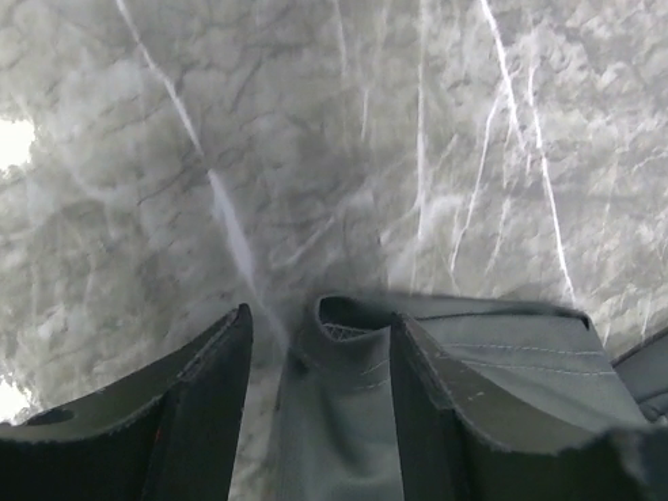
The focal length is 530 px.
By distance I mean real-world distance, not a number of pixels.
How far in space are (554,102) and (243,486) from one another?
163mm

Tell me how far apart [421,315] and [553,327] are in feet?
0.18

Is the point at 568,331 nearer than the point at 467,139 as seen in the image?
No

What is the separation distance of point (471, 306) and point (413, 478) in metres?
0.10

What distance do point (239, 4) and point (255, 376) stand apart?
0.336ft

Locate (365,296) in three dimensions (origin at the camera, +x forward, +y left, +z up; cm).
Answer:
(16.8, -1.0, -1.5)

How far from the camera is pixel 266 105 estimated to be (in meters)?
0.14

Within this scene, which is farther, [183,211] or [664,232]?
[664,232]

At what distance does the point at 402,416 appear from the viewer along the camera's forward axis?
4.57 inches

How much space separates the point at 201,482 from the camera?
9.9 cm

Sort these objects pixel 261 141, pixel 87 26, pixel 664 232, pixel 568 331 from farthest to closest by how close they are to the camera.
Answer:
pixel 664 232 → pixel 568 331 → pixel 261 141 → pixel 87 26

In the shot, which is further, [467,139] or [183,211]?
[467,139]

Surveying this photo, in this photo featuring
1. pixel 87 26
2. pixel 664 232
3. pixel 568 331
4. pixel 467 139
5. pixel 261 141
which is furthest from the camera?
pixel 664 232

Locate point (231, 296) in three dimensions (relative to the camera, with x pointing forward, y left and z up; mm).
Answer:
(151, 29, -13)

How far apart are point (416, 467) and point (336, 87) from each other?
0.10 metres

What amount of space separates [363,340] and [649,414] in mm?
155

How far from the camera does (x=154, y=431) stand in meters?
0.07

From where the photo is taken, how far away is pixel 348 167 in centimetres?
15.5

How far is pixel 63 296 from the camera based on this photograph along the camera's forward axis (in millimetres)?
133

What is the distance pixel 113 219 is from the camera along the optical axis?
133mm

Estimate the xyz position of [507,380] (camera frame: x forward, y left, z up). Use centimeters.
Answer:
(19.1, -6.3, -4.7)

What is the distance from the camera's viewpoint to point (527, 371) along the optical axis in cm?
19.3

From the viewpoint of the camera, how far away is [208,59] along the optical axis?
0.13 meters
